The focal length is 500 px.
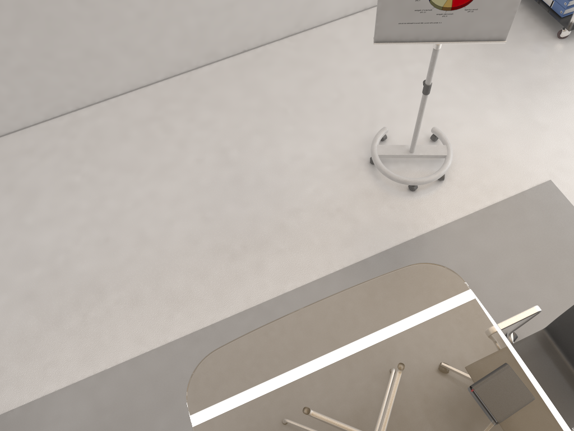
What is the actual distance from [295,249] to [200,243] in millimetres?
622

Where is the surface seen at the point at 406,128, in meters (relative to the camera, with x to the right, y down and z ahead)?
(0.87, -0.63, 3.60)

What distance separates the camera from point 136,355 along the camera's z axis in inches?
114

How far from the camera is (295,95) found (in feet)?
12.6

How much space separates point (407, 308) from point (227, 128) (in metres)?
2.11

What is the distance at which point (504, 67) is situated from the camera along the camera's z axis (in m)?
3.84

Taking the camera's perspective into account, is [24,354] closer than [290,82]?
Yes

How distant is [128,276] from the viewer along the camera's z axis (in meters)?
3.16

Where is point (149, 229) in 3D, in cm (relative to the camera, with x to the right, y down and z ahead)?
(-92, 10, 332)

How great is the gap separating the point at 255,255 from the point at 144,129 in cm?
140

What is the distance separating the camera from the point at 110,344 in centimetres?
294

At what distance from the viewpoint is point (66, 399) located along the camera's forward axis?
279 cm

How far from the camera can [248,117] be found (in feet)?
12.3

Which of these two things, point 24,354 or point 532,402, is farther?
point 24,354

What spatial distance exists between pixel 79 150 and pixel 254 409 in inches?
101

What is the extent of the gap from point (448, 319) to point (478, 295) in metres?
0.90

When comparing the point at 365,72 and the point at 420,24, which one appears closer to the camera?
the point at 420,24

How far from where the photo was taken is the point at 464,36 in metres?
2.52

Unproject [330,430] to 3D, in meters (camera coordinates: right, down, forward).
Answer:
(0.17, 0.84, 1.96)

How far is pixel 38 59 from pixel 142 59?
2.35 ft

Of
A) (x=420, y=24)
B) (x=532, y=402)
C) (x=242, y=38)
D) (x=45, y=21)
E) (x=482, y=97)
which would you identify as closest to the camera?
(x=532, y=402)

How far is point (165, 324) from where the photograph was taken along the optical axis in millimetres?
2982

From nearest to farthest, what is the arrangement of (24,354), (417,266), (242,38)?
(417,266)
(24,354)
(242,38)
